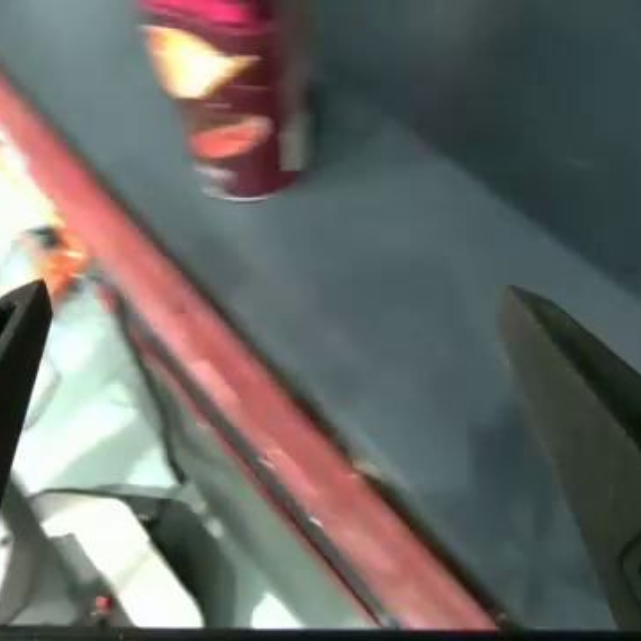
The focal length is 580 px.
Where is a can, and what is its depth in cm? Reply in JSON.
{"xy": [225, 54], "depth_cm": 23.4}
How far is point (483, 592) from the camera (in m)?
0.234
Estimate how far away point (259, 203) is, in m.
0.325
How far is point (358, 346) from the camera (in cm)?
28.4
